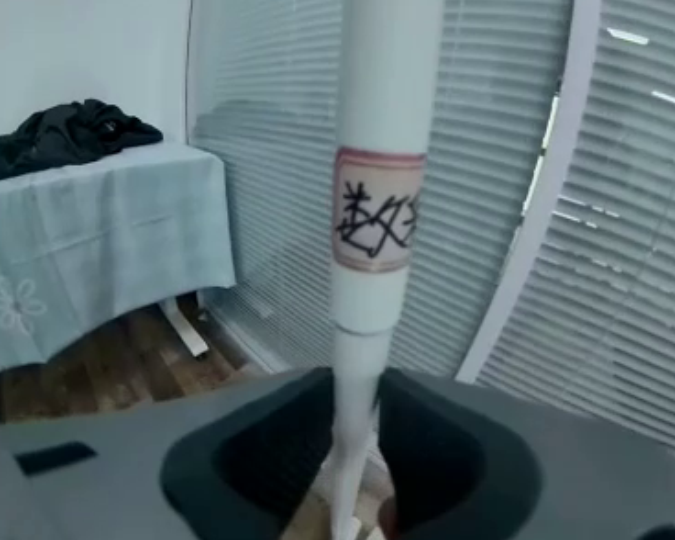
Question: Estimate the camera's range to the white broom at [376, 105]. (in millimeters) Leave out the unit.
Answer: 56

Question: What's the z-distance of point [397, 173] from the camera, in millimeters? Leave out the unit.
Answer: 64

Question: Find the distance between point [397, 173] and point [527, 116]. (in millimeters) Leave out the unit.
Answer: 372

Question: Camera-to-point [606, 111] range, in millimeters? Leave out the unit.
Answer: 213

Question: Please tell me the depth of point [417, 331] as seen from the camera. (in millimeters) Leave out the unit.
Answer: 544

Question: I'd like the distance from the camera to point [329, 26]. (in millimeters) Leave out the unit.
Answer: 408

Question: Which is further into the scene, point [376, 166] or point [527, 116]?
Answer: point [527, 116]

